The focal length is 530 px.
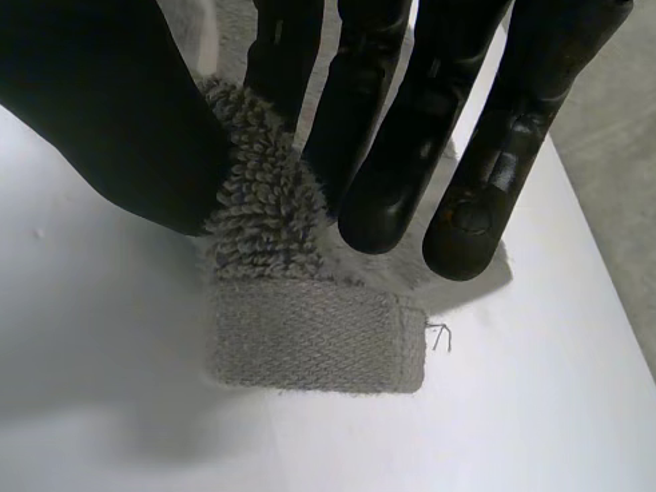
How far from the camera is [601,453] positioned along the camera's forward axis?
1.340 ft

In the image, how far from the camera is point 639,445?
0.475m

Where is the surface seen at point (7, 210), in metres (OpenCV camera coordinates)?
(-0.103, -0.011, 0.163)

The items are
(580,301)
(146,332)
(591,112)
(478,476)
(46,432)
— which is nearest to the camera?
(46,432)

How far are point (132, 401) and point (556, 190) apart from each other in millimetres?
561

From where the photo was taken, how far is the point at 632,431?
478 mm

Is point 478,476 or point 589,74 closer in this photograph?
point 478,476

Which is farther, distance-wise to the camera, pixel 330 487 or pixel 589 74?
pixel 589 74

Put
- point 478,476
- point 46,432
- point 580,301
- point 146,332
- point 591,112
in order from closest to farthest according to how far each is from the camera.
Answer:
point 46,432 < point 146,332 < point 478,476 < point 580,301 < point 591,112

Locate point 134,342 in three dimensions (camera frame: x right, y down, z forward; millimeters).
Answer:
(-66, 33, 174)

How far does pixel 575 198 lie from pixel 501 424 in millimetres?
418

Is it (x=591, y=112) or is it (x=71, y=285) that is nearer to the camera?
(x=71, y=285)

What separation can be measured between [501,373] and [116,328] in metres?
0.258

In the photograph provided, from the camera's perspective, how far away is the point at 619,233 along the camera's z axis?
2.045ft

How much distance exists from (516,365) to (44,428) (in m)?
0.307

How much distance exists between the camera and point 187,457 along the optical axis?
17.1cm

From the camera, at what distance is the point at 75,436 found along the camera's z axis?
14.9 centimetres

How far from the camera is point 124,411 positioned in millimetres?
163

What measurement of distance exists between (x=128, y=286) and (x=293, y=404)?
8.1cm

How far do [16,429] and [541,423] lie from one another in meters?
0.324

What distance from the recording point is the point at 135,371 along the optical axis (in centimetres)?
17.1

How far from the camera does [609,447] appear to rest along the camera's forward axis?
42.4 centimetres

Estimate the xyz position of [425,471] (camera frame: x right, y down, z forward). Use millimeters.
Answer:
(47, 109, 253)
